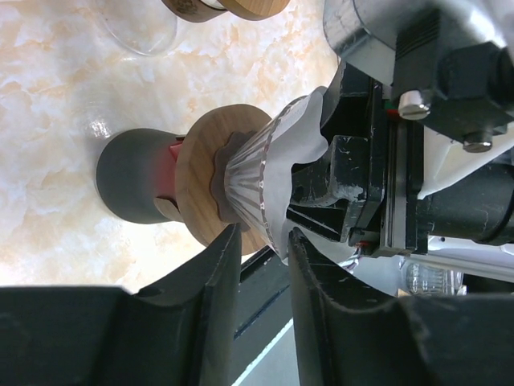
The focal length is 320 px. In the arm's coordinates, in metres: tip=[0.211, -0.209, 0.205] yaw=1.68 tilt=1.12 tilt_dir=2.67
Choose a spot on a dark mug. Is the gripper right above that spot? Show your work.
Dark mug: pixel (132, 177)
Spot straight below the gripper: (263, 233)
Error right in the image ≈ 0.001 m
Error up in the image ≈ 0.031 m
Image right, in the arm's axes = (cos(yaw), sin(yaw)) = (cos(1.68), sin(1.68)) = (-0.109, 0.994)
Image up, in the arm's axes = (-sin(yaw), cos(yaw)) = (-0.994, -0.109)
Move = error right × image right + error up × image up = 0.001 × (-0.109, 0.994) + 0.031 × (-0.994, -0.109) = (-0.031, -0.002) m
Goal = tip + move = (0.211, -0.209) + (-0.031, -0.002) = (0.180, -0.211) m
Distance to move = √((-0.031)² + (-0.002)²) = 0.031 m
Lined up (within 0.02 m)? 0.031 ≥ 0.02, so no
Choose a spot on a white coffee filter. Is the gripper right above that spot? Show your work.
White coffee filter: pixel (301, 141)
Spot straight below the gripper: (263, 233)
Error right in the image ≈ 0.004 m
Error up in the image ≈ 0.042 m
Image right, in the arm's axes = (cos(yaw), sin(yaw)) = (cos(1.68), sin(1.68)) = (-0.109, 0.994)
Image up, in the arm's axes = (-sin(yaw), cos(yaw)) = (-0.994, -0.109)
Move = error right × image right + error up × image up = 0.004 × (-0.109, 0.994) + 0.042 × (-0.994, -0.109) = (-0.042, -0.001) m
Goal = tip + move = (0.211, -0.209) + (-0.042, -0.001) = (0.169, -0.210) m
Distance to move = √((-0.042)² + (-0.001)²) = 0.042 m
Lined up (within 0.02 m)? 0.042 ≥ 0.02, so no
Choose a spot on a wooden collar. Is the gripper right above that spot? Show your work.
Wooden collar: pixel (201, 161)
Spot straight below the gripper: (263, 233)
Error right in the image ≈ -0.001 m
Error up in the image ≈ 0.037 m
Image right, in the arm's axes = (cos(yaw), sin(yaw)) = (cos(1.68), sin(1.68)) = (-0.109, 0.994)
Image up, in the arm's axes = (-sin(yaw), cos(yaw)) = (-0.994, -0.109)
Move = error right × image right + error up × image up = -0.001 × (-0.109, 0.994) + 0.037 × (-0.994, -0.109) = (-0.037, -0.005) m
Goal = tip + move = (0.211, -0.209) + (-0.037, -0.005) = (0.174, -0.214) m
Distance to move = √((-0.037)² + (-0.005)²) = 0.037 m
Lined up (within 0.02 m)? 0.037 ≥ 0.02, so no
